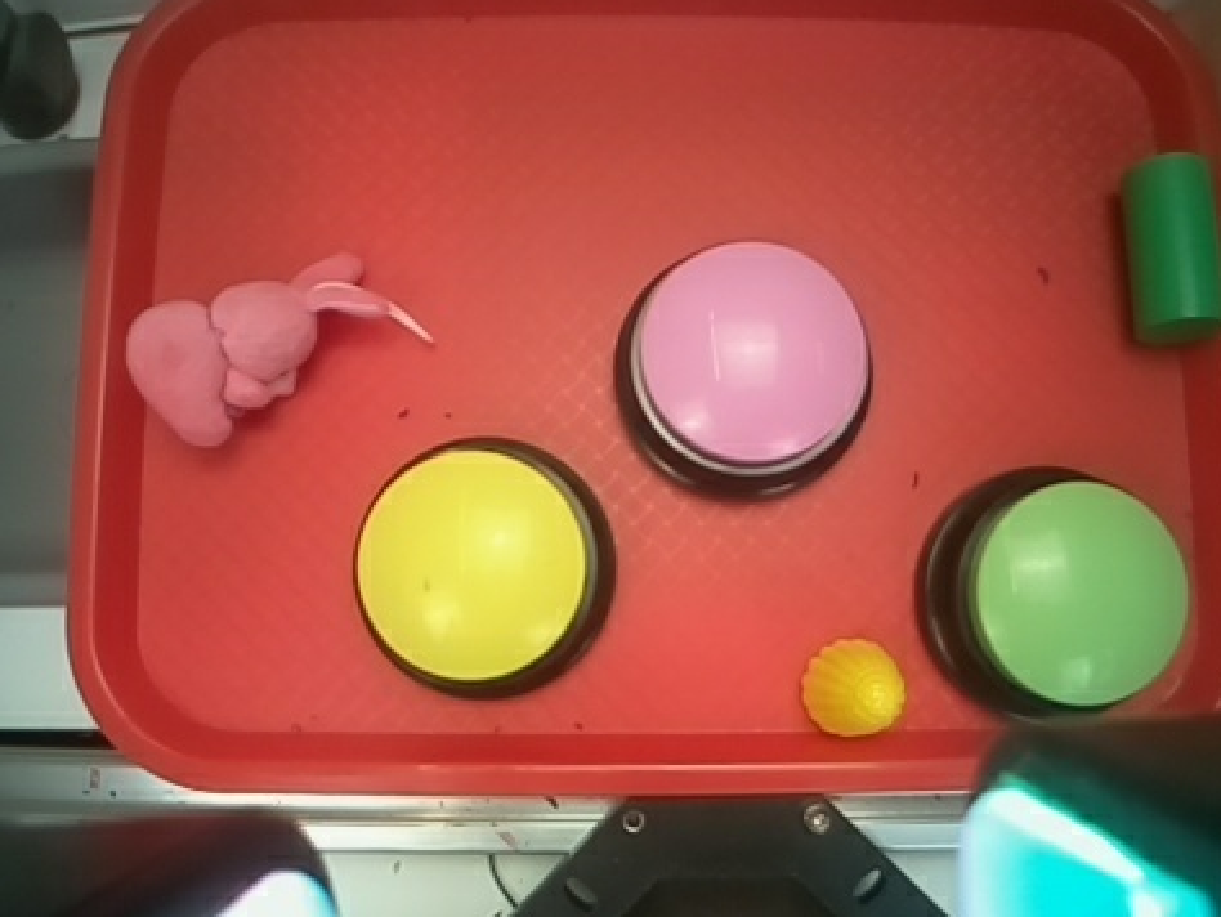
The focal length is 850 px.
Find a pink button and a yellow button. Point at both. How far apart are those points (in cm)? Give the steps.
Pink button: pixel (745, 361), depth: about 27.2 cm
Yellow button: pixel (480, 565), depth: about 25.9 cm
Difference across the image: about 10.5 cm
Depth difference = 27.2 - 25.9 = 1.3 cm
Straight-line distance = sqrt(difference across the image^2 + depth difference^2) = sqrt(10.5^2 + 1.3^2) = 10.6 cm
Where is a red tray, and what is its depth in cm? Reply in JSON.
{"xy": [519, 83], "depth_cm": 30.4}
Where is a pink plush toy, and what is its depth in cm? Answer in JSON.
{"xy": [235, 354], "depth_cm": 26.6}
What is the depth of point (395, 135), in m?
0.302
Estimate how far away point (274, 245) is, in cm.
29.8
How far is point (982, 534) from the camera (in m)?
0.269
